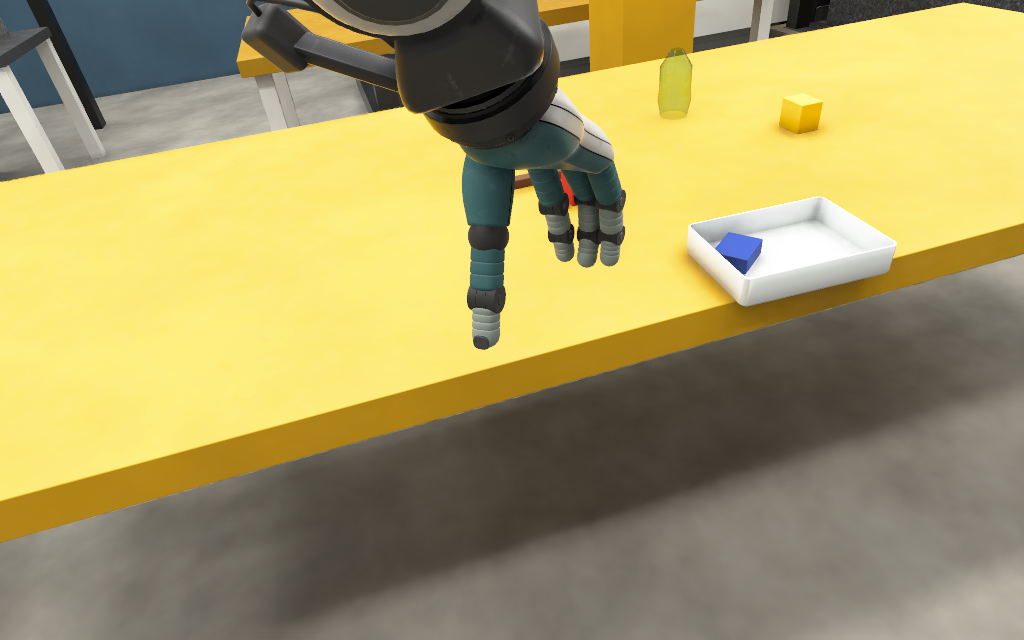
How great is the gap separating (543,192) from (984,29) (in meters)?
1.953

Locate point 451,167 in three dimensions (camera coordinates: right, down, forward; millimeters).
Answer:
(-123, -310, 1280)

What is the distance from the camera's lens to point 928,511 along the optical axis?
1423 millimetres

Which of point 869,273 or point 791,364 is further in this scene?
point 791,364

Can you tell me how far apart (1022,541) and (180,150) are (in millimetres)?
2097

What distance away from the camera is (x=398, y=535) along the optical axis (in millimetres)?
1503

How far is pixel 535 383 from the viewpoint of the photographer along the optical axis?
0.800 m

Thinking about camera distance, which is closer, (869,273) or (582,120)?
(582,120)

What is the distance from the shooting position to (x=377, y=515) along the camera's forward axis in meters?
1.556

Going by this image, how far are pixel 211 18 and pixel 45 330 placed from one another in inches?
205.70

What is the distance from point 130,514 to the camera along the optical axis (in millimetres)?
1631

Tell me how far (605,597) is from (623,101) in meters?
1.128

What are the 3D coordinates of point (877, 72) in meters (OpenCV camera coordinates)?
(0.876, -0.593, 1.509)

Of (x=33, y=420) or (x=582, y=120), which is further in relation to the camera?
(x=33, y=420)

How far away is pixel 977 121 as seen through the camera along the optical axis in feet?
4.002

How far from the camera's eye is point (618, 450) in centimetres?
165.2

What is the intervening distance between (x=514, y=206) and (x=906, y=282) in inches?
24.29

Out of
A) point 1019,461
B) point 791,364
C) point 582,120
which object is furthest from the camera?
point 791,364

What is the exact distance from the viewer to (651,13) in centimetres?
217.7

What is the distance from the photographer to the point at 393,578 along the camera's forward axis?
4.636ft

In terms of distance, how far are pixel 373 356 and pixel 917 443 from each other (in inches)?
57.03

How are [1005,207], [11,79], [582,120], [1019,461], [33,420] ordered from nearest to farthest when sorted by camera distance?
[582,120] → [33,420] → [1005,207] → [1019,461] → [11,79]

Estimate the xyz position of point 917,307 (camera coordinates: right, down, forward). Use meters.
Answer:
(1.296, -0.040, 2.013)
